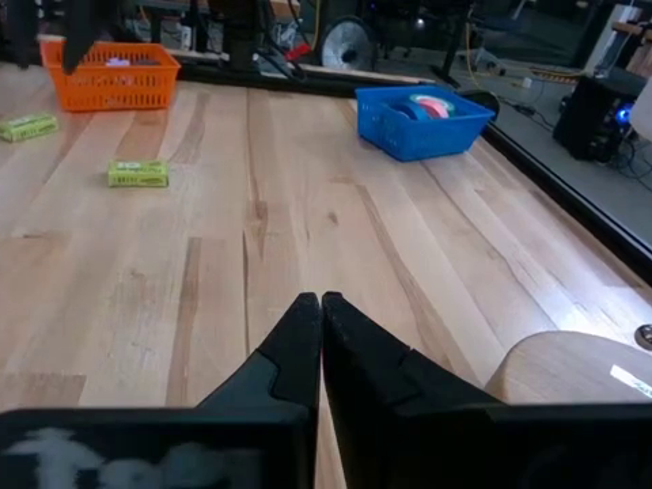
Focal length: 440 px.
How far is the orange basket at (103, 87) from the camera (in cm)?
49.4
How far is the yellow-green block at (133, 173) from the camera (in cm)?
38.1
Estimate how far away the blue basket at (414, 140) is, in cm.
53.7
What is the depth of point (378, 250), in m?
0.373
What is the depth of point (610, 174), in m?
2.856
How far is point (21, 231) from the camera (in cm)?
33.1
